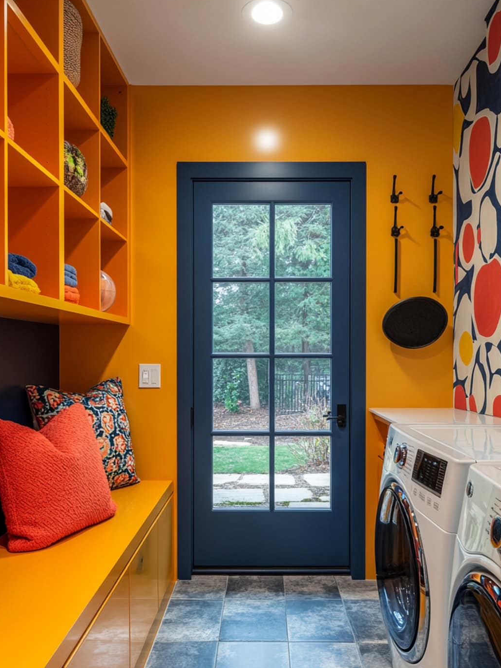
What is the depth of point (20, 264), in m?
1.583
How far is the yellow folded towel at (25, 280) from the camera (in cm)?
151.3
